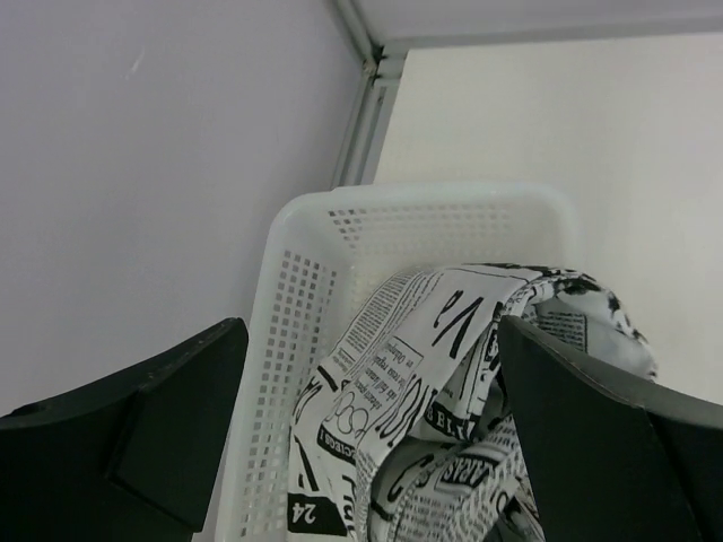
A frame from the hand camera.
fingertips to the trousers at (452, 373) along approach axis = 4 centimetres.
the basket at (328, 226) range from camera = 43 centimetres.
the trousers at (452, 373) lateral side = Right.
